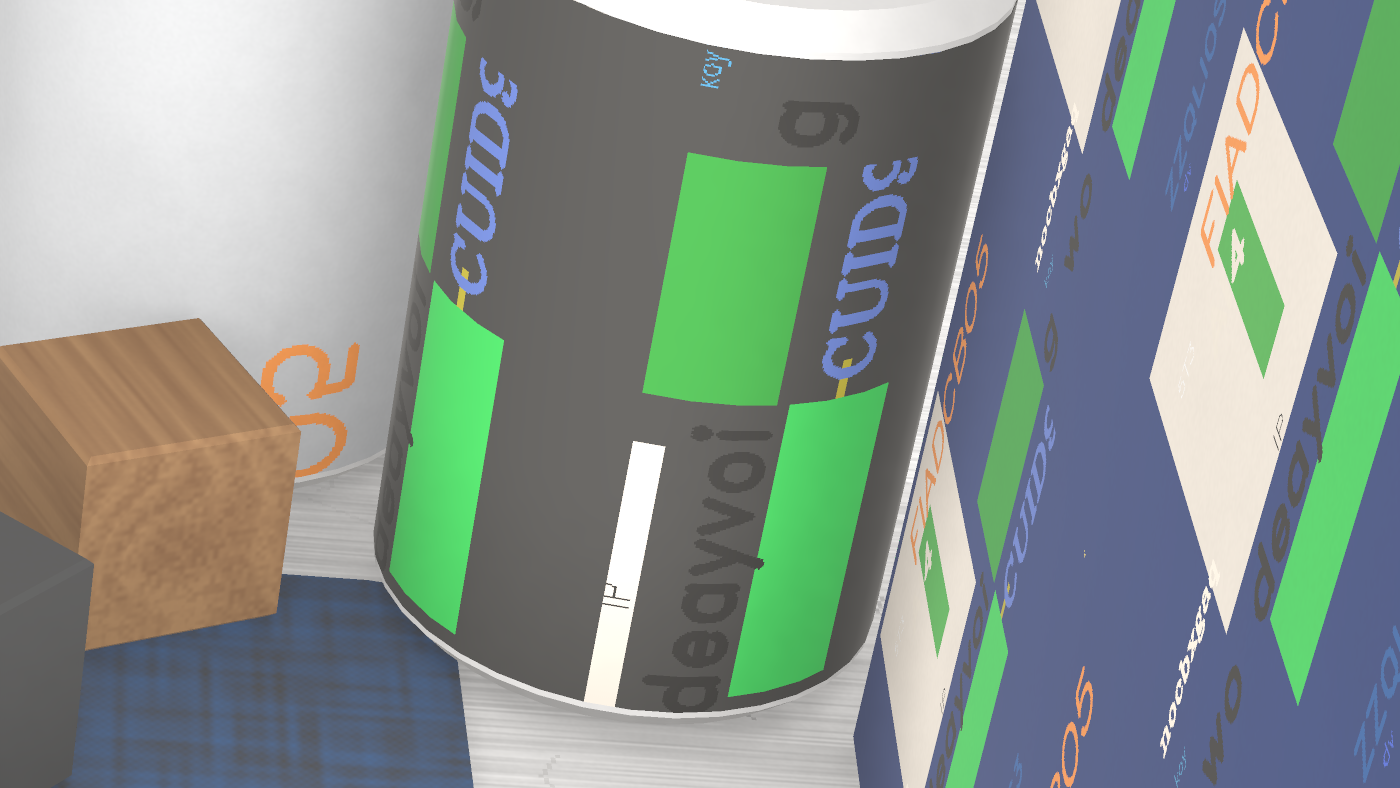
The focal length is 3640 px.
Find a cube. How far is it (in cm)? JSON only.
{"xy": [150, 474], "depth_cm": 48.9}
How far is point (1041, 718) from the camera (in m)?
0.40
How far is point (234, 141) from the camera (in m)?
0.51
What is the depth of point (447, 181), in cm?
48.7
